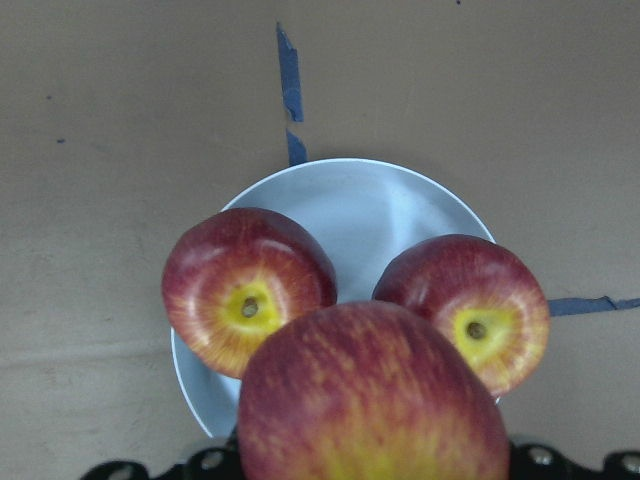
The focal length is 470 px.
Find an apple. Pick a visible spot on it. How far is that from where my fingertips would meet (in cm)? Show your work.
Where the fingertips would meet: pixel (356, 407), depth ≈ 16.0 cm
Apple: pixel (245, 272), depth ≈ 19.1 cm
Forward = object depth − fingertip depth = 19.1 − 16.0 = 3.1 cm
Right of the fingertips ≈ -4.3 cm
Down from the fingertips ≈ -4.4 cm
Total distance = √(forward² + right² + down²) = √(3.1² + (-4.3)² + (-4.4)²) = 6.9 cm
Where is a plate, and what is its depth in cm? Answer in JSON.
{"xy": [367, 209], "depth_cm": 25.7}
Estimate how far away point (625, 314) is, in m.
0.270
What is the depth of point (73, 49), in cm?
25.3
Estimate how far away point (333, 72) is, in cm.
25.6
